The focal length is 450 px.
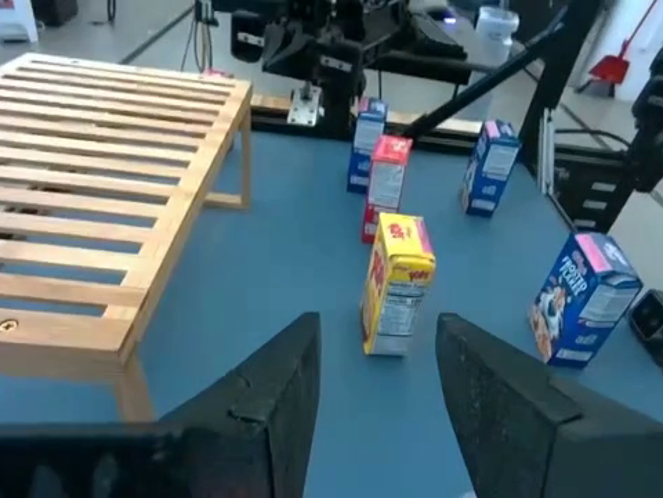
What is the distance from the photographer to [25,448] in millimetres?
36

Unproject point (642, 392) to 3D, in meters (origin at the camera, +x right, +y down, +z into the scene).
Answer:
(0.311, 0.143, 0.435)

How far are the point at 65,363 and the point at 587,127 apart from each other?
149.67 inches

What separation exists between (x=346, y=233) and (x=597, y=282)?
0.300 metres

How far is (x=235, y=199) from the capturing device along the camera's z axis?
60.3 cm

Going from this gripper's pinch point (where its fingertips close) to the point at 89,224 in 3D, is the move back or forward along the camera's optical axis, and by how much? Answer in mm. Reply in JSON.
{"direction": "forward", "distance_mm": 171}

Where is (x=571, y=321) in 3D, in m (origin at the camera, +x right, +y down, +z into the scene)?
(0.224, 0.068, 0.412)

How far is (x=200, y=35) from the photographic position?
49.83 inches

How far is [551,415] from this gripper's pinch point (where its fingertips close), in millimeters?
53

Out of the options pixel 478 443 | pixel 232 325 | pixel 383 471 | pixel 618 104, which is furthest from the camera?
pixel 618 104

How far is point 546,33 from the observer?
69.7cm

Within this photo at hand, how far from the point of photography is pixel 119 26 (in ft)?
13.018

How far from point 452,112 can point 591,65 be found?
3.803m

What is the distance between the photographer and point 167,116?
421mm

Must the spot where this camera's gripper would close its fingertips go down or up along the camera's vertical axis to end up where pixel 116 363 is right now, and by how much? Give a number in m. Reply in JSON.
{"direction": "down", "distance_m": 0.035}

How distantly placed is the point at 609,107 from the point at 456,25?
3.096 m

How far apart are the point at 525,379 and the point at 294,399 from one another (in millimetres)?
37

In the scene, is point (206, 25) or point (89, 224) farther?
point (206, 25)

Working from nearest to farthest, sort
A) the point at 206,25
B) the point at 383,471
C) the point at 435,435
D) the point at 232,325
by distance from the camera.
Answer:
the point at 383,471 < the point at 435,435 < the point at 232,325 < the point at 206,25

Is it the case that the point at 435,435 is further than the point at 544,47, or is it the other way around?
the point at 544,47

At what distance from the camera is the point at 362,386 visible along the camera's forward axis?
1.334 ft

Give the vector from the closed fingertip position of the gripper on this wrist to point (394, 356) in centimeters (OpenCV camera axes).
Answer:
(5.0, 8.5, 33.0)

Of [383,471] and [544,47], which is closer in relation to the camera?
[383,471]

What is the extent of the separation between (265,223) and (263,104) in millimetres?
359

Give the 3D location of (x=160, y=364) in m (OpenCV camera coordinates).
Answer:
(-0.152, 0.103, 0.400)

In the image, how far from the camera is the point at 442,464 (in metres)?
0.356

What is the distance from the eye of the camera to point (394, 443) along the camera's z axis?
1.199ft
